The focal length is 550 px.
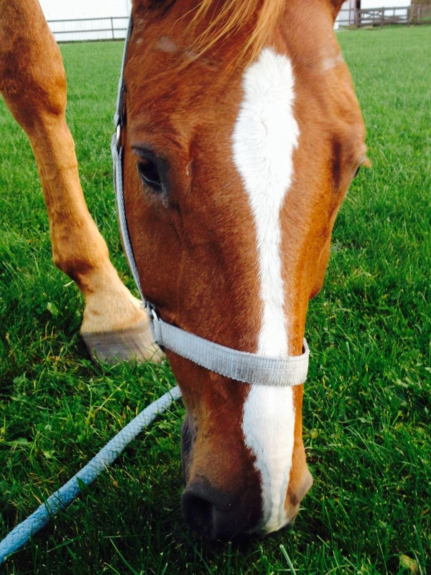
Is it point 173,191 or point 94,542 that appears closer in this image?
point 173,191

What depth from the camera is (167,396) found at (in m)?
1.94

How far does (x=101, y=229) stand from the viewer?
133 inches

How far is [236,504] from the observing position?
1082 millimetres

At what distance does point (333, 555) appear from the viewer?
4.69ft

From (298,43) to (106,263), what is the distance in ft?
4.76

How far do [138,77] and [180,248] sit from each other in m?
0.46

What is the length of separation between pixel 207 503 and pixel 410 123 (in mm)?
6074

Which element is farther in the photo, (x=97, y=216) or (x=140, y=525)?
(x=97, y=216)

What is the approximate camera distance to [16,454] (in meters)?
1.83

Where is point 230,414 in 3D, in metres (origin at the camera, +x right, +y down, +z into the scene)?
(0.03, 0.27, 1.13)

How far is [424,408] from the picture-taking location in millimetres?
2002

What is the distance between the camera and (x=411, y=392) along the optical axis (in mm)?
2091

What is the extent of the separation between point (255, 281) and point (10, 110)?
1.69 metres

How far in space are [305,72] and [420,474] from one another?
1.23m

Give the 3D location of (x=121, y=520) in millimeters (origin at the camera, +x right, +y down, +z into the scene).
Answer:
(-265, 656, 1526)

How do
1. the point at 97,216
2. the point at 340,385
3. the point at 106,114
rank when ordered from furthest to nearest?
the point at 106,114 → the point at 97,216 → the point at 340,385

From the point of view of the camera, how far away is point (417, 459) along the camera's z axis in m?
1.70

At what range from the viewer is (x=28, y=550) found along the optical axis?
4.84 feet

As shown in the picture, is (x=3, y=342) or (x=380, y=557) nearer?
(x=380, y=557)

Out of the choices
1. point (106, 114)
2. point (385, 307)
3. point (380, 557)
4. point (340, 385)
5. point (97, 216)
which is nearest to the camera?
point (380, 557)

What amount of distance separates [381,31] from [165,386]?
34.1m

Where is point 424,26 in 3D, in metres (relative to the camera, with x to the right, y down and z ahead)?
(13.24, -16.51, 34.67)
